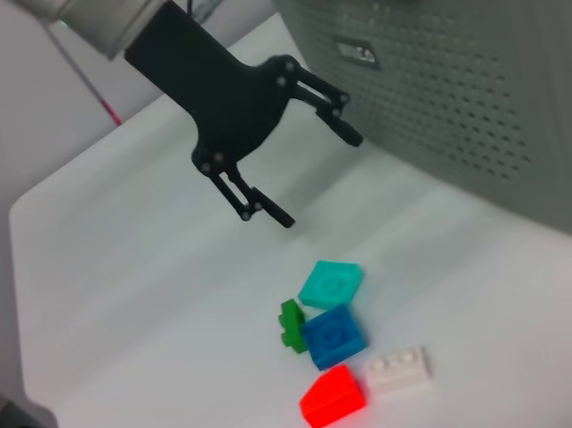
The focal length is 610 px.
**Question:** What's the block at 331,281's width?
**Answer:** 1.4 in

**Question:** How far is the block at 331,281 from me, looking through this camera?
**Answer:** 15.6 in

